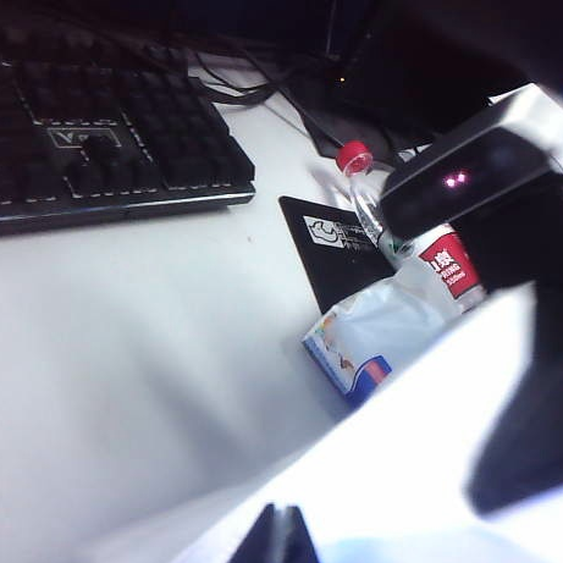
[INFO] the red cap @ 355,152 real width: 3.2cm.
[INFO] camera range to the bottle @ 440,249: 45.8cm.
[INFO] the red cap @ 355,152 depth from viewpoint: 50.5cm.
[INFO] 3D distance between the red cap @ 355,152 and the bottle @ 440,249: 12.4cm.
